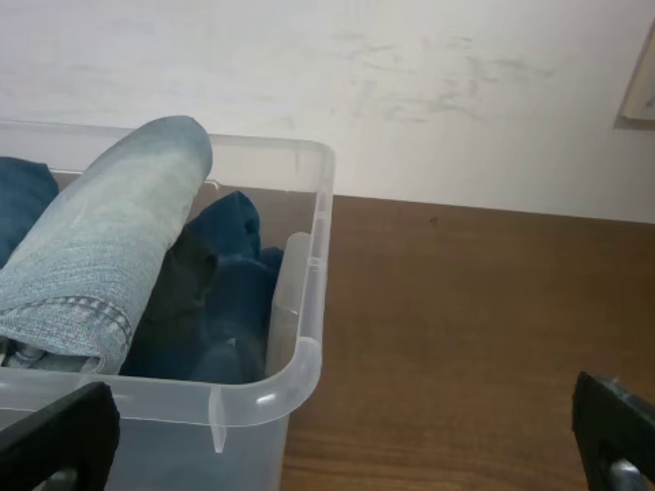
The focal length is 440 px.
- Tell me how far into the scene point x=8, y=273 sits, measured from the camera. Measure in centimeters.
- 18.2 cm
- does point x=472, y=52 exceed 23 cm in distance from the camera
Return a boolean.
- true
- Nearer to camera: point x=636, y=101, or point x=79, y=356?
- point x=79, y=356
